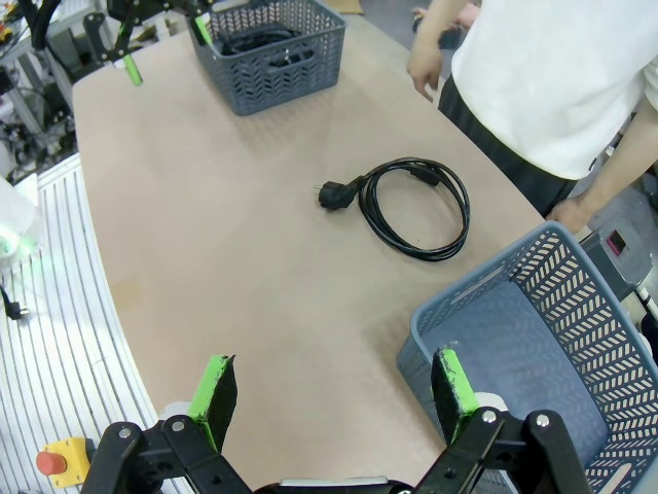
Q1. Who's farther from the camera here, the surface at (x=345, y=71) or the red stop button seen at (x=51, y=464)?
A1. The surface at (x=345, y=71).

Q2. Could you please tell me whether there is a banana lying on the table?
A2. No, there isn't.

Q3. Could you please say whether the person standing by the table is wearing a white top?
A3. Yes, they are.

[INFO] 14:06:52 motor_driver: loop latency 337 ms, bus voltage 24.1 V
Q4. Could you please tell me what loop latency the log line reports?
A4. The log line reports a loop latency of 337 ms.

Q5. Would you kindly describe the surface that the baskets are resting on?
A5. They are resting on a plain, light tan tabletop.

